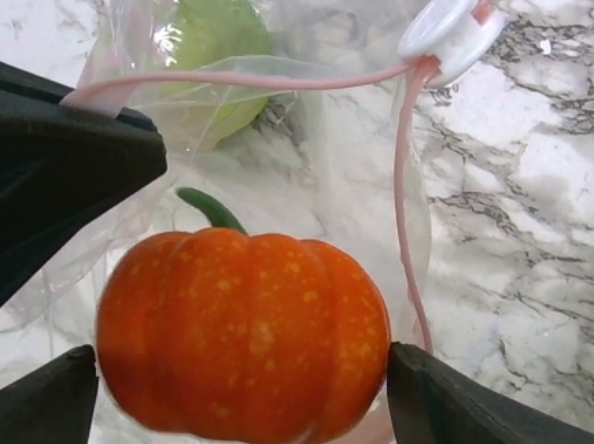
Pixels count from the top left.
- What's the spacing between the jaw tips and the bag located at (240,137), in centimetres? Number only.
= 24.2
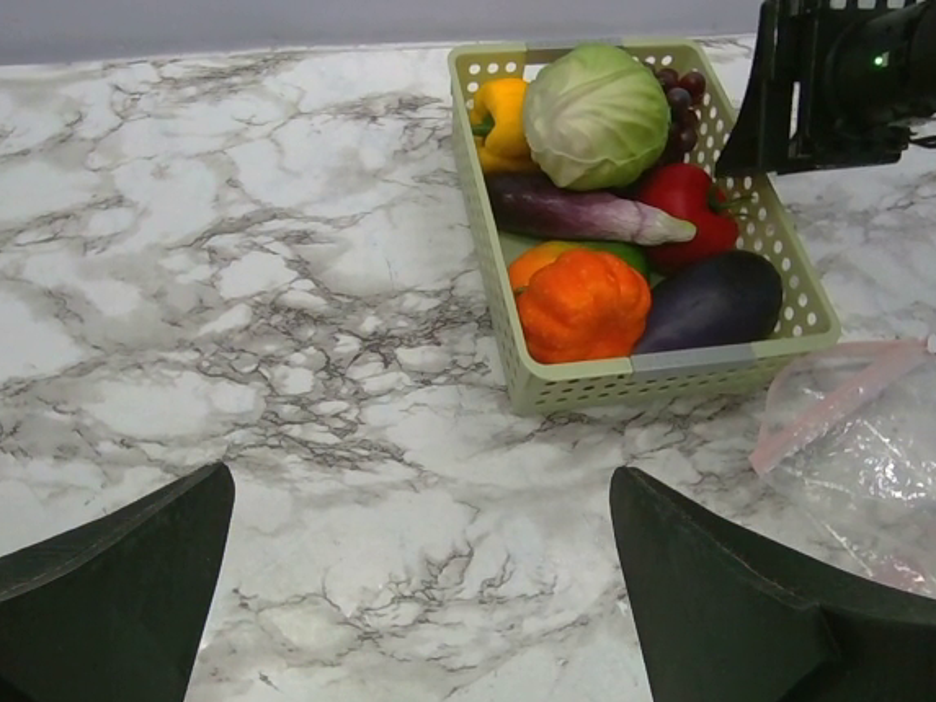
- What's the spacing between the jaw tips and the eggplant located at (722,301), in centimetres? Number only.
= 33.5
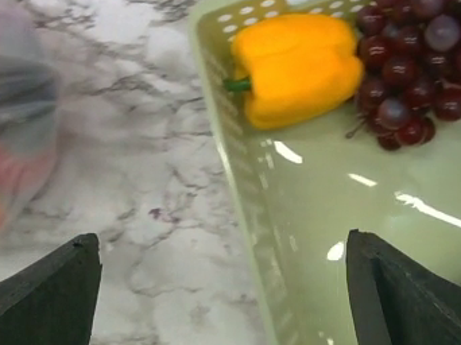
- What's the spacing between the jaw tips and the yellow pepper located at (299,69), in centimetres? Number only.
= 20.5
